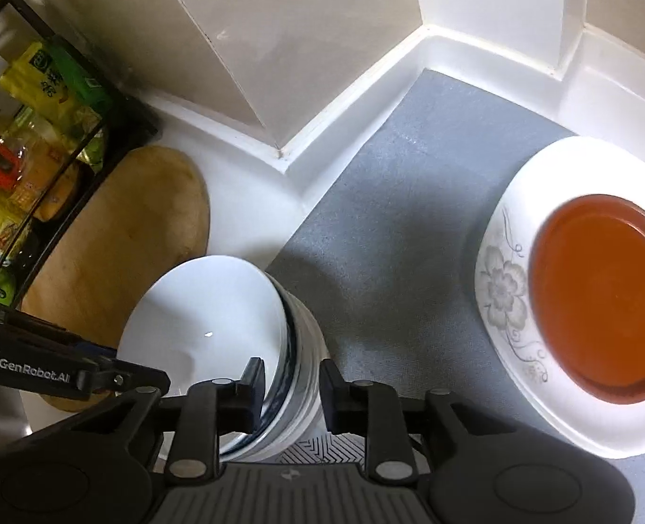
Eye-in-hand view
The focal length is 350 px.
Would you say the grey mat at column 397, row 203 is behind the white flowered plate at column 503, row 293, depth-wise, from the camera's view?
yes
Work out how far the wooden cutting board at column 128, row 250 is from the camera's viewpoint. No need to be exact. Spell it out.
thirteen inches
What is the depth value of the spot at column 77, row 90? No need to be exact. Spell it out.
thirteen inches
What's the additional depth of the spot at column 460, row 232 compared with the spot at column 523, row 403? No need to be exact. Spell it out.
two inches
